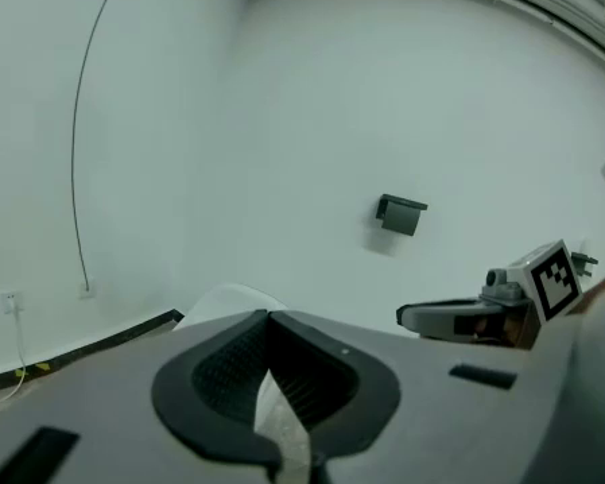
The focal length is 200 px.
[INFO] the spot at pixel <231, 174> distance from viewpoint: 104.4 cm.
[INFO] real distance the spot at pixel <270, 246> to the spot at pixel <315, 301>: 35.6 cm.
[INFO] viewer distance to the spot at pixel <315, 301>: 99.8 cm.
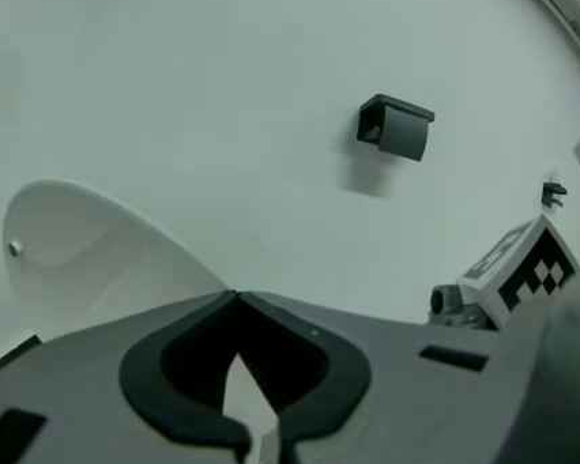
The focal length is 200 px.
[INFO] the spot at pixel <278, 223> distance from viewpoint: 58.3 cm.
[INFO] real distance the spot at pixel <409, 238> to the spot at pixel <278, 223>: 41.8 cm.
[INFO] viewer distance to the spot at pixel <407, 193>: 60.8 cm.
